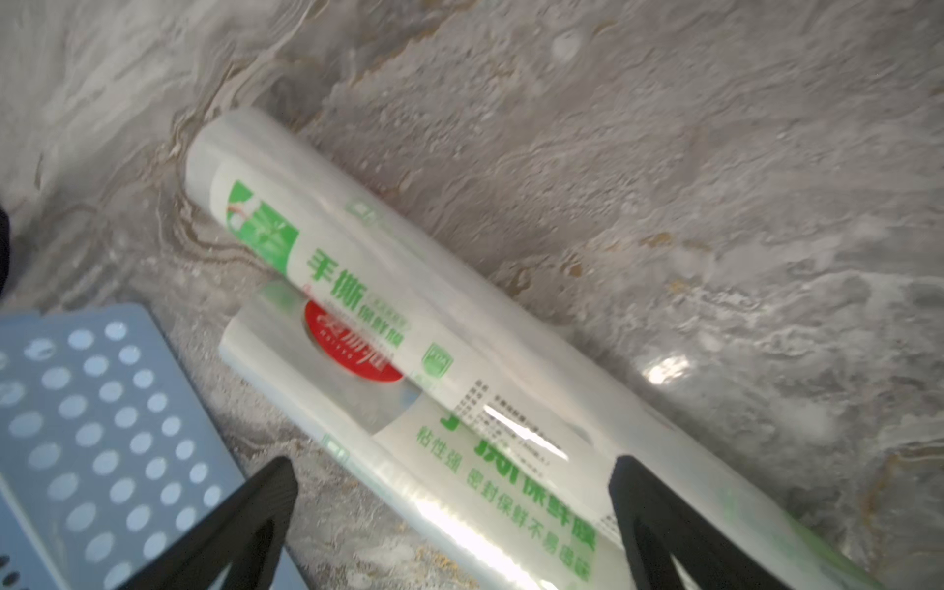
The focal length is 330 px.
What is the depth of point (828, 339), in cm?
13.0
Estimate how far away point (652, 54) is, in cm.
13.1
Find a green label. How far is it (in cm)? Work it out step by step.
Position in the image: (257, 224)
Opposite edges: (228, 200), (289, 251)
Apparent size = sqrt((289 - 228)^2 + (251 - 200)^2) = 80 px
Real size: about 3.4 cm
Depth = focal length * real size / apparent size = 330 * 3.4 / 80 = 14.0 cm
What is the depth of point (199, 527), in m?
0.067
